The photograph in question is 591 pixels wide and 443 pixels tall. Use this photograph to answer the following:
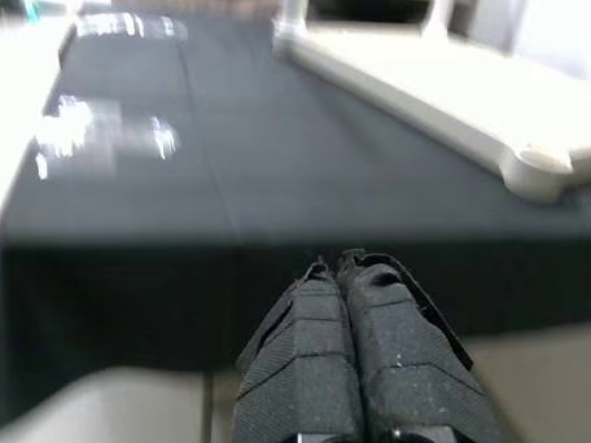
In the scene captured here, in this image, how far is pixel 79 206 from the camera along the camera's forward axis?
0.337 m

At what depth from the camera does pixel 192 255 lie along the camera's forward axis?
0.343 m

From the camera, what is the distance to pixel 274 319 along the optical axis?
0.275ft

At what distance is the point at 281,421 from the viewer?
2.42 inches

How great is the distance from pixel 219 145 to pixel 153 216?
12.3cm

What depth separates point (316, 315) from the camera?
0.077m

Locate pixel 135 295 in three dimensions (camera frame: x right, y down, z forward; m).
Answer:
(-0.105, 0.049, 0.344)

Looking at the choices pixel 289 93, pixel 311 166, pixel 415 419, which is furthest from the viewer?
pixel 289 93

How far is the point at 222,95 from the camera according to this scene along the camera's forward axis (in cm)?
55.9

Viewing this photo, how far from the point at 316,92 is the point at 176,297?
0.333m

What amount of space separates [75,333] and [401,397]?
0.320 metres

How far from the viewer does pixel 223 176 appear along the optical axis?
0.393m

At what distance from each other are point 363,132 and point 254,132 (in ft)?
0.346

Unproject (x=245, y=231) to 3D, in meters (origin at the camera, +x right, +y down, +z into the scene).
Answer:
(-0.033, 0.006, 0.346)

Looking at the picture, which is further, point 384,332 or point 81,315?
point 81,315

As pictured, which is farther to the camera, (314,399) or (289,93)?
(289,93)

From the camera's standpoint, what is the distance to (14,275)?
31.4cm

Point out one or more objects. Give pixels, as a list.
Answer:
- overturned table (473, 96)
